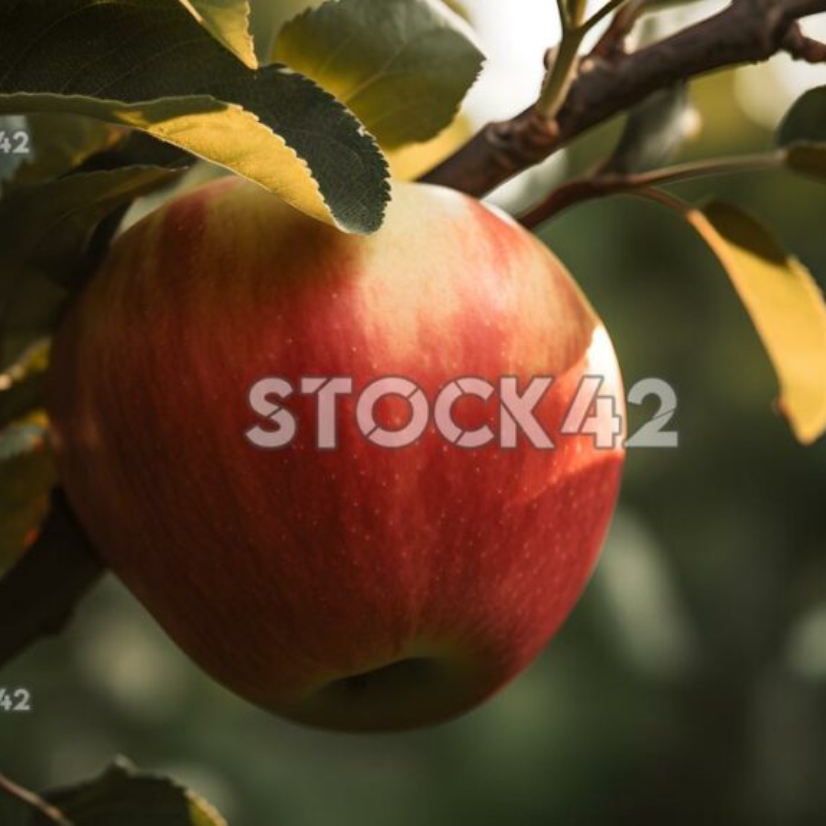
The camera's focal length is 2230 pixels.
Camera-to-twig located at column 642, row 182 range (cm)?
32.5 cm
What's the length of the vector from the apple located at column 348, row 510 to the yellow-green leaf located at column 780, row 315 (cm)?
10.1 cm
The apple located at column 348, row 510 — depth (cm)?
27.9 cm
